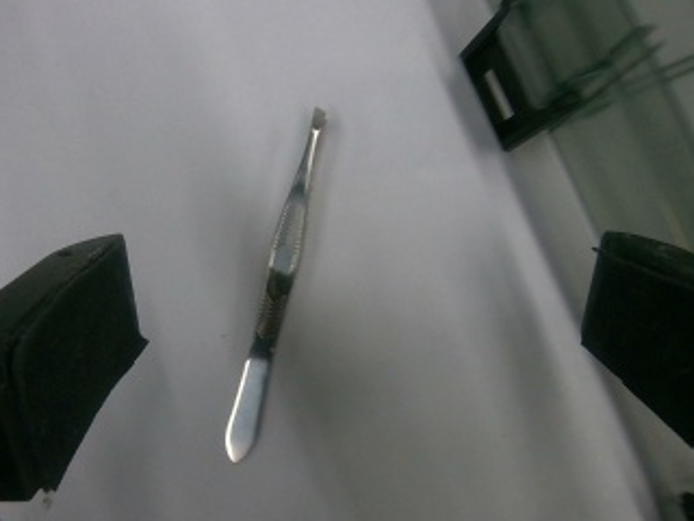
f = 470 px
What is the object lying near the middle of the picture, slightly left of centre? It is a pair of metal tweezers.
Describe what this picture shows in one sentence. A pair of metal tweezers lies on a pale, smooth surface between two black gripper fingers, with a dark-edged, see-through object at the upper right.
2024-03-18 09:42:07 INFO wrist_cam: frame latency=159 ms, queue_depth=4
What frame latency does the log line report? 159 ms
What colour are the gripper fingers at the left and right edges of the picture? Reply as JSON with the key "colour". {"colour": "black"}
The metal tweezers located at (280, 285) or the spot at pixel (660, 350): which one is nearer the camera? spot at pixel (660, 350)
